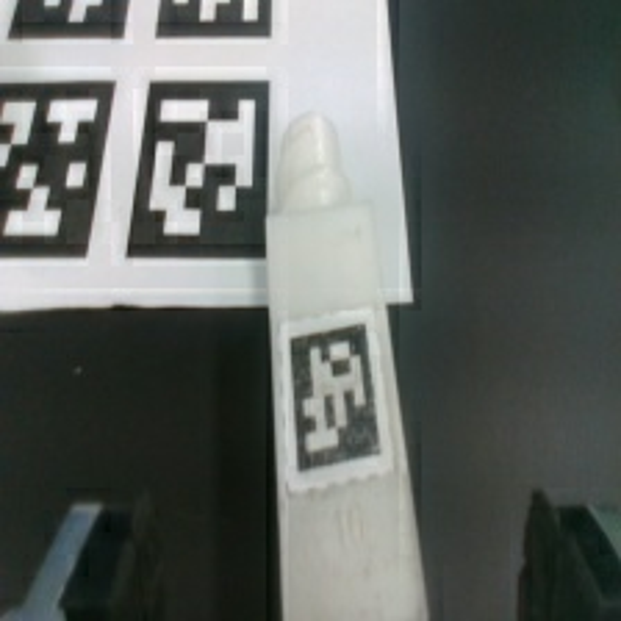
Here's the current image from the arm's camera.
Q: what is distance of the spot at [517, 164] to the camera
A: 16.6 cm
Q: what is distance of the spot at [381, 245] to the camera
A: 15.4 cm
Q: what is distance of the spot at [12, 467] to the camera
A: 13.0 cm
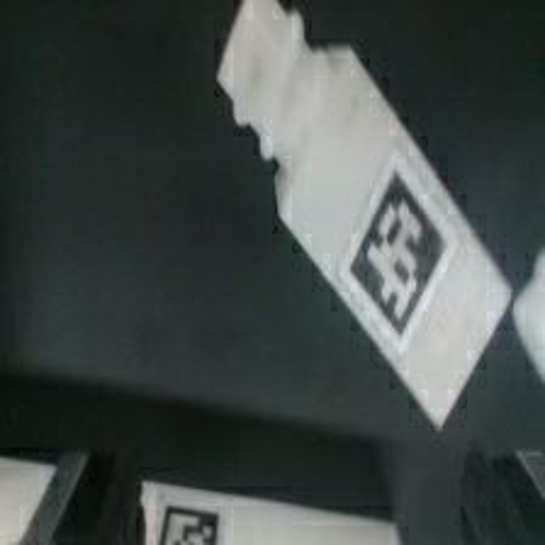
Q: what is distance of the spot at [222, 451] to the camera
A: 15.2 cm
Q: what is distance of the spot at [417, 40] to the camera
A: 12.9 cm
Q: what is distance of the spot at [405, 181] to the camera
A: 10.7 cm
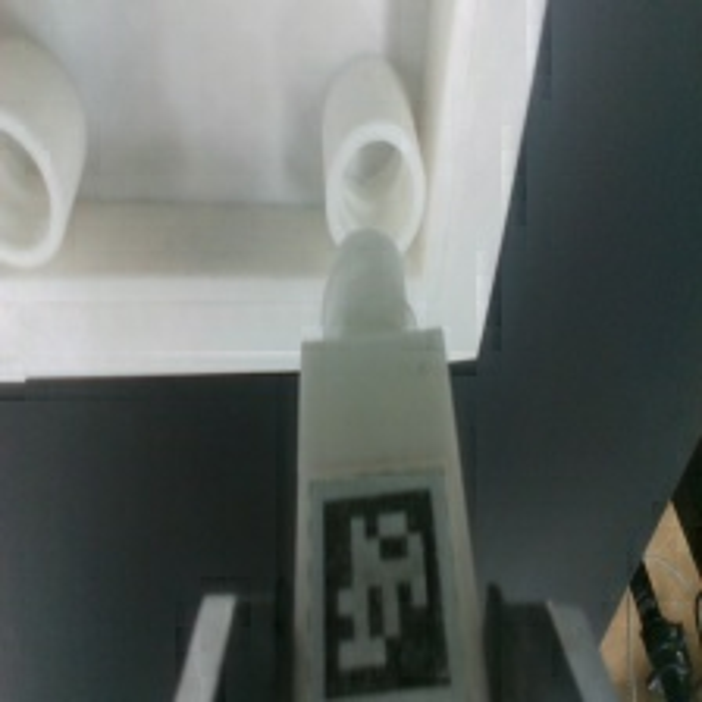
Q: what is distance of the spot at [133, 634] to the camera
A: 30.2 cm
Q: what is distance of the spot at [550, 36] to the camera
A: 17.6 cm
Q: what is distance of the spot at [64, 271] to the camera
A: 16.4 cm
